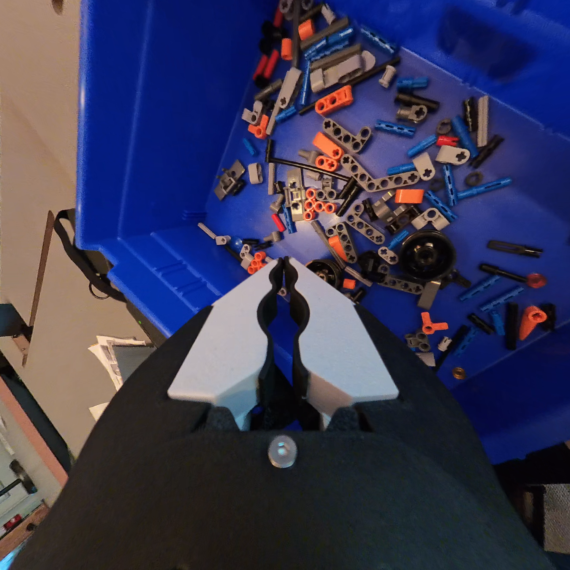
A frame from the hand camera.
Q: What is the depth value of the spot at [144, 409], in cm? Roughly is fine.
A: 6 cm.
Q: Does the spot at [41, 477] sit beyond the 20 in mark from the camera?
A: Yep.
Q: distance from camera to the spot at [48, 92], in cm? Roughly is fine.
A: 29 cm.
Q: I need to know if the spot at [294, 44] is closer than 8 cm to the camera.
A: Nope.
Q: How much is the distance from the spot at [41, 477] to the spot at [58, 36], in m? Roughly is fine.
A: 1.78 m.
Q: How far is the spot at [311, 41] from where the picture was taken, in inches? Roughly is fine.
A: 6 in.
